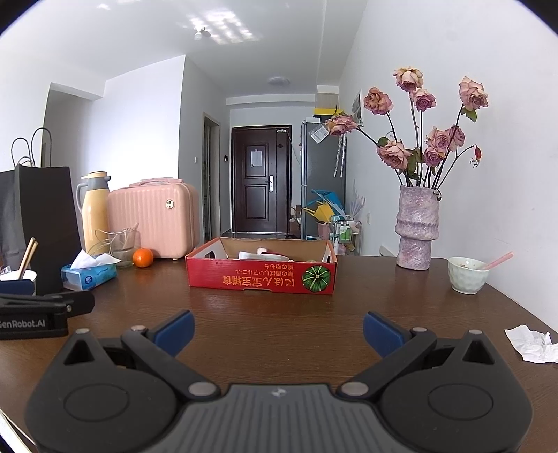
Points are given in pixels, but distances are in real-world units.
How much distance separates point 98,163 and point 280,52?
2805mm

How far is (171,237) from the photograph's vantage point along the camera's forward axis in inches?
28.77

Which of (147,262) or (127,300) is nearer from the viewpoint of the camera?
(127,300)

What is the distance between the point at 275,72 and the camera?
3.167m

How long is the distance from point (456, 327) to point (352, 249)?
1.909 metres

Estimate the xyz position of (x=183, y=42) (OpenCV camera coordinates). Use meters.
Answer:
(-1.100, -2.378, 2.071)

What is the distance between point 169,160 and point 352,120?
8.957 ft

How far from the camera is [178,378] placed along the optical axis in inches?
2.30

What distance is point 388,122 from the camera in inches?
55.21

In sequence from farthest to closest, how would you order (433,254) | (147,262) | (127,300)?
(433,254), (147,262), (127,300)

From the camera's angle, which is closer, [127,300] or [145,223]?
[127,300]

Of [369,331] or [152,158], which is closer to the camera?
[369,331]

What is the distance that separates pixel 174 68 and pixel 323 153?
2.211m

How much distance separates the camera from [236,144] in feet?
15.401

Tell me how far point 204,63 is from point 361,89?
216.6 centimetres

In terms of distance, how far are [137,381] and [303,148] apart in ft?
10.821

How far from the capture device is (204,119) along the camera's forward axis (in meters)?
3.368

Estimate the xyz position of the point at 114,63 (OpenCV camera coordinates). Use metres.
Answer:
(-2.115, -2.408, 2.128)

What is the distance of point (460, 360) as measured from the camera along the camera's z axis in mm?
59

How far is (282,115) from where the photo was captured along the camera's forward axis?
175.78 inches

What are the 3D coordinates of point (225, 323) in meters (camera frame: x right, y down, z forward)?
(-0.091, 0.121, 0.417)

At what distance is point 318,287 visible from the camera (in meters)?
0.529

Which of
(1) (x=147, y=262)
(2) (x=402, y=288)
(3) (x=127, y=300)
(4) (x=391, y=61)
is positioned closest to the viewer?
(3) (x=127, y=300)
